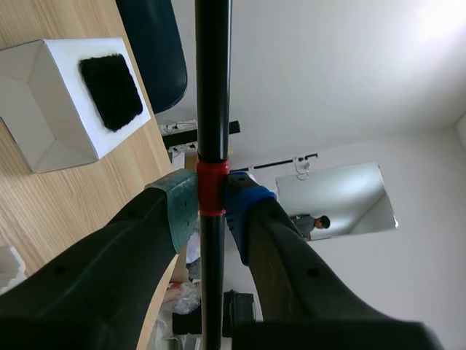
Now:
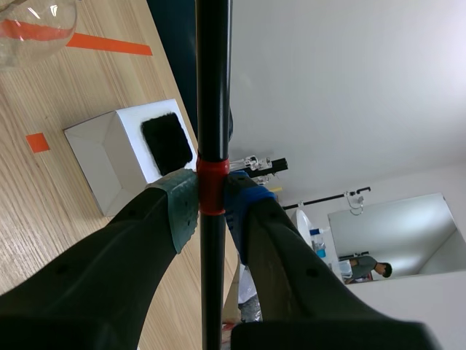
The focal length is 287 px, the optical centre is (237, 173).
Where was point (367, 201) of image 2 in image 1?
[312, 167]
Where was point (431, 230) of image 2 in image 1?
[365, 195]
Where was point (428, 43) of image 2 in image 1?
[383, 14]
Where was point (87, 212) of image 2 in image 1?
[8, 167]
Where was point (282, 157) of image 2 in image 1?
[234, 119]
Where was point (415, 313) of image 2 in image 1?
[344, 266]
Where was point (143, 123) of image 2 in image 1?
[81, 62]
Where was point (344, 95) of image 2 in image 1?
[300, 59]
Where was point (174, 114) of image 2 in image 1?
[121, 56]
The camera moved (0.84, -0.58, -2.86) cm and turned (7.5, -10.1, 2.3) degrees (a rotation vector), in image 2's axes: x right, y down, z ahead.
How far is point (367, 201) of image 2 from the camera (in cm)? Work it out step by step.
In image 1: (312, 167)
Lens distortion: small
Corrected for the turn = (312, 167) rotated by (-7.5, 10.1, -2.3) degrees = (370, 201)
Parallax in x = 370 − 367 = 3 px, too small to triangulate
Estimated depth ≈ 254.8 cm
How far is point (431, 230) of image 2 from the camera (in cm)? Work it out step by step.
In image 1: (365, 195)
Lens distortion: small
Corrected for the turn = (365, 195) rotated by (-7.5, 10.1, -2.3) degrees = (437, 231)
Parallax in x = 437 − 431 = 6 px, too small to triangulate
Estimated depth ≈ 235.9 cm
